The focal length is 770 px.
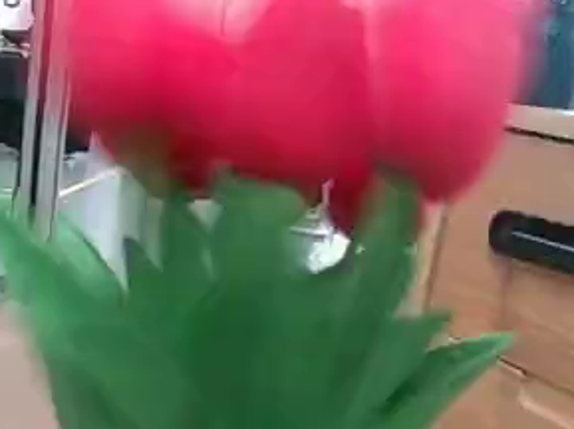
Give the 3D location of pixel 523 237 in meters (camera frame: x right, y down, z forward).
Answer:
(0.140, 0.015, 0.471)

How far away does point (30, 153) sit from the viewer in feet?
3.065

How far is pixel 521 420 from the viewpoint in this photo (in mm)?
506

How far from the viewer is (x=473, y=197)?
1.767 feet

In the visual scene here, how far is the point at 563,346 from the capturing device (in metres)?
0.486

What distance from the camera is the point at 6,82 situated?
5120 mm

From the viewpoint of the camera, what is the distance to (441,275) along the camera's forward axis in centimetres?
55.8

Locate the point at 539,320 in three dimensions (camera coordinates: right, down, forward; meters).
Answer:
(0.160, 0.069, 0.498)

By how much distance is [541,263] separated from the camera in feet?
1.534

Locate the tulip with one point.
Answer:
[247, 296]

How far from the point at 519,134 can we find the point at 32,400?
18.52 inches

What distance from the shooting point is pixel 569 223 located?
48.4cm
